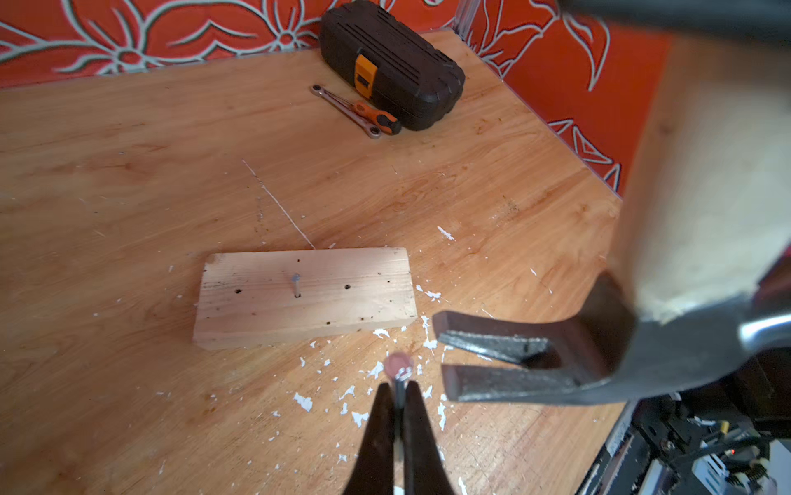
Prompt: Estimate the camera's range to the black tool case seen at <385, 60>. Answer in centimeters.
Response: Roughly 44.8 centimeters.

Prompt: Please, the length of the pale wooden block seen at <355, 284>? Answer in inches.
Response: Roughly 8.0 inches.

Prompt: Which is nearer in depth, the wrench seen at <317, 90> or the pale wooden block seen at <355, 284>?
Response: The pale wooden block.

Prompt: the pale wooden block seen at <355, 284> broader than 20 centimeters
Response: No.

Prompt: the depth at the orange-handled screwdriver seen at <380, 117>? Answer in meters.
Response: Roughly 0.452 meters.

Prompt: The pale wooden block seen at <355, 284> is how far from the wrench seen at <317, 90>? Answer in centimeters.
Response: Roughly 34.7 centimeters.

